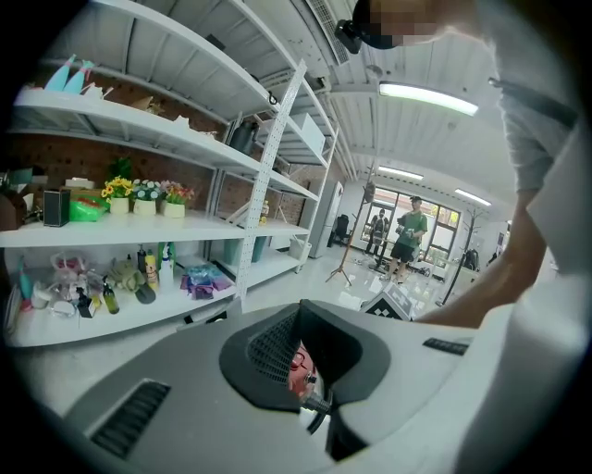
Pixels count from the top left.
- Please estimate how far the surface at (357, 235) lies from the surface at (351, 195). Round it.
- 1.5 m
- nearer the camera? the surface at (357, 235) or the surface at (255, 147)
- the surface at (255, 147)
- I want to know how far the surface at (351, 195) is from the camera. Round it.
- 4.9 m
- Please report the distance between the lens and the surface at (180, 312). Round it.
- 0.6 m
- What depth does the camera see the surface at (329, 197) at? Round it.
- 2.4 m
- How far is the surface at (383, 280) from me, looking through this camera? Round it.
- 2.5 m
